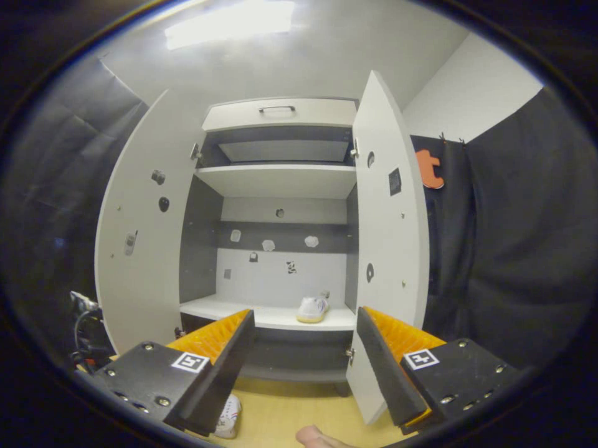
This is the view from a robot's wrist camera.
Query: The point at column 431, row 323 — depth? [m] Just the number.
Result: 0.820
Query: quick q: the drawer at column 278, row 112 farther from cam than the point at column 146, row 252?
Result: Yes.
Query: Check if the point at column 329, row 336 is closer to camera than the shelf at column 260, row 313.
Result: No.
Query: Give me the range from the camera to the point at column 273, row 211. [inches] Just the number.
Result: 32.0
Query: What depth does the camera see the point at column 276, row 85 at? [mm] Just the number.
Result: 1641
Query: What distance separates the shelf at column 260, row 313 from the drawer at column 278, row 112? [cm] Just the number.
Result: 74.3
